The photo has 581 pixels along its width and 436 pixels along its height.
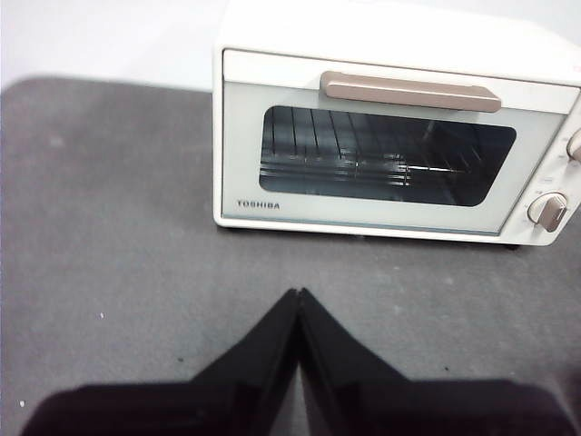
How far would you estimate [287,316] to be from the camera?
4.26 inches

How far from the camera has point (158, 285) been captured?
37.2 centimetres

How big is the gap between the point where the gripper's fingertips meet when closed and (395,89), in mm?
228

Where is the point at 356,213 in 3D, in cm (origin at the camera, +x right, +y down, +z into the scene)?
(5.9, -0.6, 41.3)

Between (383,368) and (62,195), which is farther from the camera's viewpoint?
(62,195)

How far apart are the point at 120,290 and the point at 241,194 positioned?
13.5 centimetres

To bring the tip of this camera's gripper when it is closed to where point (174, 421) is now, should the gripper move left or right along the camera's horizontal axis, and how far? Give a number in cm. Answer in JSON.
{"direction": "left", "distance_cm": 1.6}

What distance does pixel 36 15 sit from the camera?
617 mm

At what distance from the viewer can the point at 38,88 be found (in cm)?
63.0

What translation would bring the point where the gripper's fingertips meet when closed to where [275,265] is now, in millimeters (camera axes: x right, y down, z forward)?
(-23, 17, 287)

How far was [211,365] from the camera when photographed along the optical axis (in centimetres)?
8.6

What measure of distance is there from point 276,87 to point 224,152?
2.86 inches

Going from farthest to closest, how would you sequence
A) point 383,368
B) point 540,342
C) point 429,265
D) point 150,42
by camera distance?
point 150,42 > point 429,265 > point 540,342 > point 383,368

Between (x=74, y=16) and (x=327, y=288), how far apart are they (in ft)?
1.858

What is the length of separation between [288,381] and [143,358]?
9.86 inches

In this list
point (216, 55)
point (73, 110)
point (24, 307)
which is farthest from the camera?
point (73, 110)

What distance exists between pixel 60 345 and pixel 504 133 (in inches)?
15.79

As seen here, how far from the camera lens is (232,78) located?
0.310 meters

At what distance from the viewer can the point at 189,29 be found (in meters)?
0.643

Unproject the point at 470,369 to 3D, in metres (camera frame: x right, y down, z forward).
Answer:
(0.146, 0.127, 0.348)

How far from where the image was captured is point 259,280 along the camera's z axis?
393mm

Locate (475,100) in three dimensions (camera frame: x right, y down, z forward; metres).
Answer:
(0.133, -0.089, 0.310)

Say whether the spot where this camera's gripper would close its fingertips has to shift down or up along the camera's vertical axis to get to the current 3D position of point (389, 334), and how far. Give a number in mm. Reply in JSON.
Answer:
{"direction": "down", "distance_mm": 73}

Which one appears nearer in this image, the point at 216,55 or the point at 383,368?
the point at 383,368

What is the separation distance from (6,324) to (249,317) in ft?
0.618

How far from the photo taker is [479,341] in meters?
0.372
